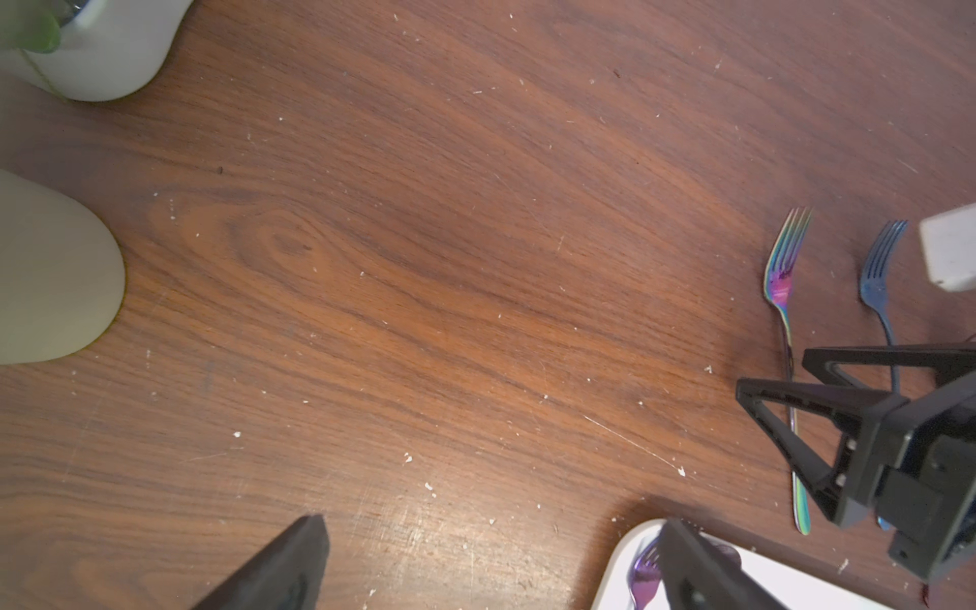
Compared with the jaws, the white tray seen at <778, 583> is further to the right in the image.
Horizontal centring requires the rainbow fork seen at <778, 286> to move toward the left.
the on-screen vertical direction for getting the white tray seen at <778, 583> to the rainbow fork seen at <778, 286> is up
